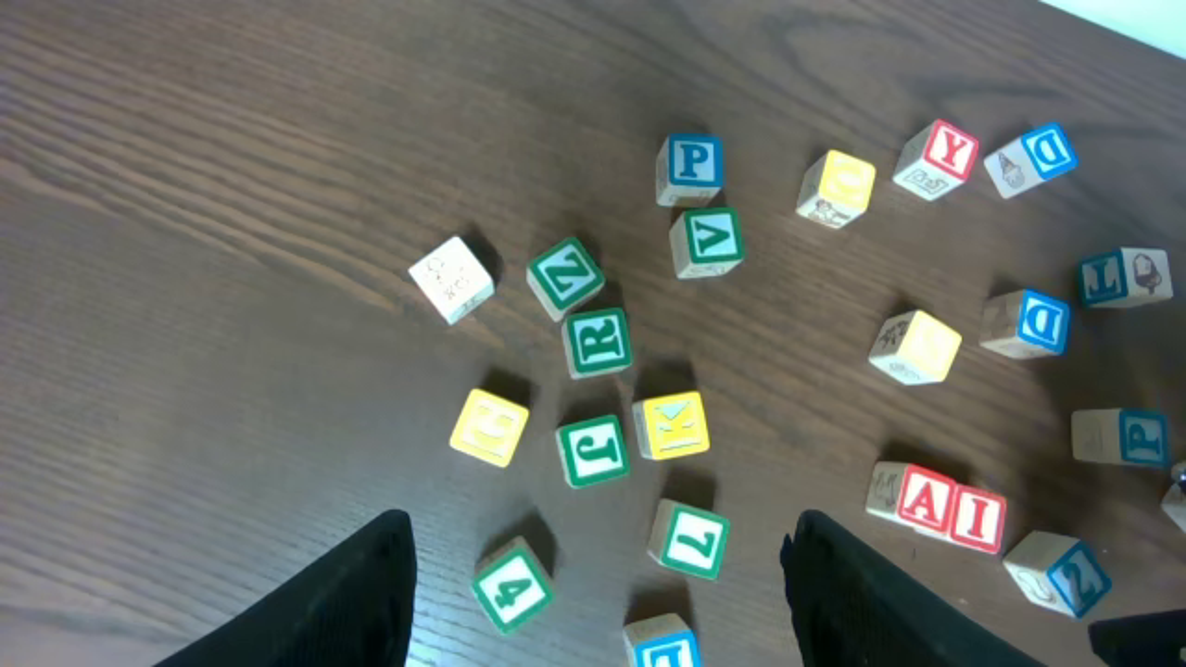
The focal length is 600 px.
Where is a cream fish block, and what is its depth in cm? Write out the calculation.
Pixel: (916, 345)
Edges: (900, 380), (932, 317)
Apparent size = √((932 - 900)² + (380 - 317)²) = 71 px
Actual size ≈ 3.9 cm
Distance = focal length × actual size / apparent size = 600 × 3.9 / 71 = 33.0 cm
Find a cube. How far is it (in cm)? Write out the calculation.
Pixel: (1034, 158)
Edges: (1020, 138), (1041, 183)
Apparent size = √((1041 - 1020)² + (183 - 138)²) = 50 px
Actual size ≈ 3.0 cm
Distance = focal length × actual size / apparent size = 600 × 3.0 / 50 = 36.0 cm
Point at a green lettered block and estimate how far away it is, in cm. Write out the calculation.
Pixel: (590, 441)
Edges: (585, 420), (600, 481)
Apparent size = √((600 - 585)² + (481 - 420)²) = 63 px
Actual size ≈ 3.0 cm
Distance = focal length × actual size / apparent size = 600 × 3.0 / 63 = 28.6 cm
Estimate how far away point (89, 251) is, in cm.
30.6
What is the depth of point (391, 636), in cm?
8.6
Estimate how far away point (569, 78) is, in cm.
35.7
